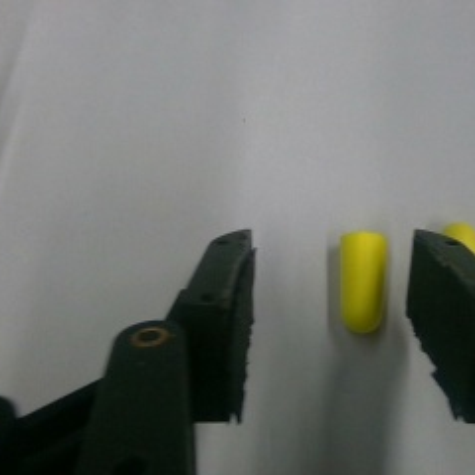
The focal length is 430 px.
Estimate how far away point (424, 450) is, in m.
0.109
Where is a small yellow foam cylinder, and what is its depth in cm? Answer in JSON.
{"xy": [363, 244], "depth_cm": 11.1}
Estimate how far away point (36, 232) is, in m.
0.118
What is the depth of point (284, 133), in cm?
13.0
